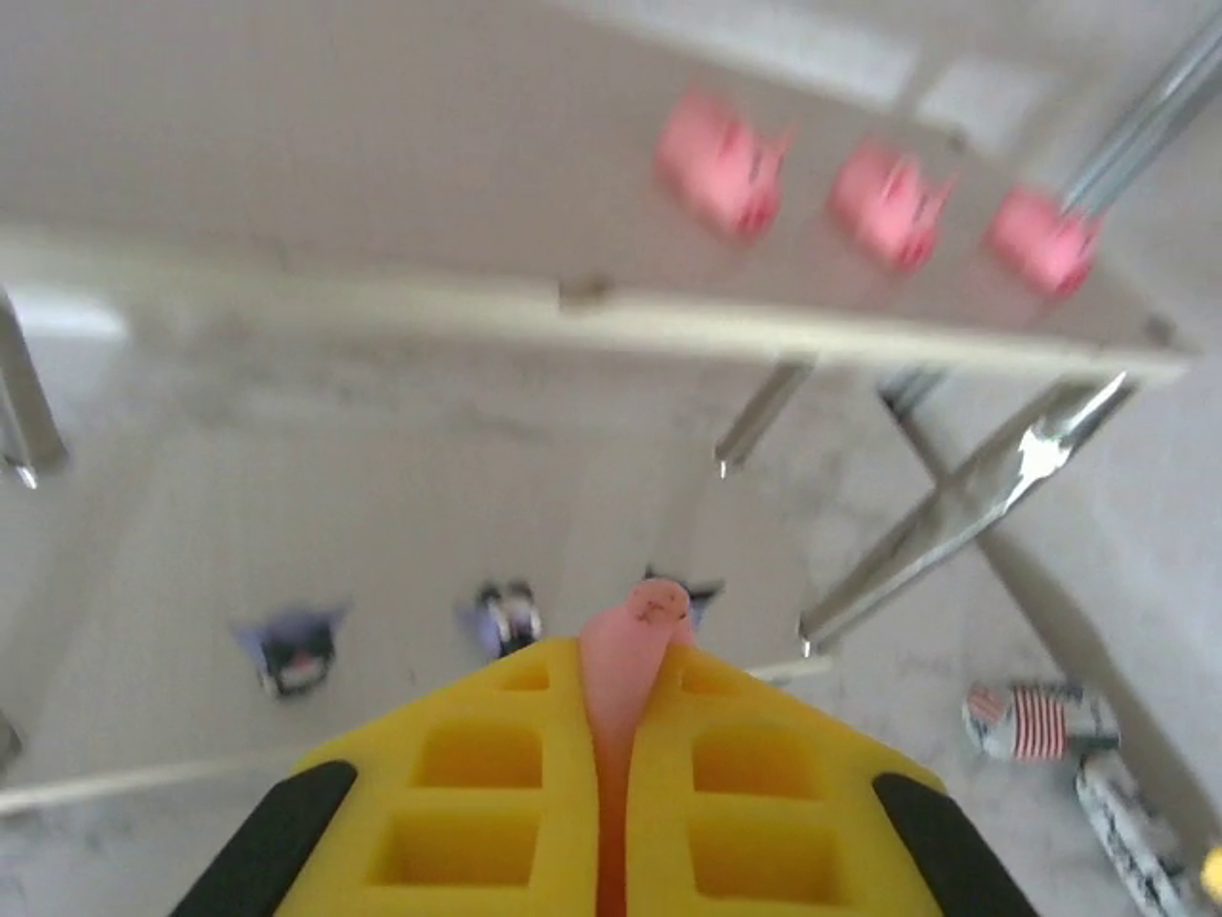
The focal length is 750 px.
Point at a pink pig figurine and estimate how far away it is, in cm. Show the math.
Location: (1045, 243)
Edges: (996, 219), (1090, 265)
Size in pixels = √((1090 - 996)² + (265 - 219)²) = 105 px
Actual size ≈ 4.1 cm
Distance from the camera = focal length · actual size / size in pixels = 750 · 4.1 / 105 = 29.3 cm
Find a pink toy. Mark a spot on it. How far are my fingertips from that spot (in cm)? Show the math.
Where the fingertips would meet: at (615, 688), depth ≈ 9.5 cm
Pink toy: at (715, 161), depth ≈ 22.4 cm
Ahead = object depth - fingertip depth = 22.4 - 9.5 = 12.9 cm
Right of the fingertips ≈ 3.1 cm
Down from the fingertips ≈ -11.8 cm
Total distance = √(ahead² + right² + down²) = √(12.9² + 3.1² + (-11.8)²) = 17.8 cm
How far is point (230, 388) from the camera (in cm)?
55.5
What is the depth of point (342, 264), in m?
0.158
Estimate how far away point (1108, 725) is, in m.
0.627
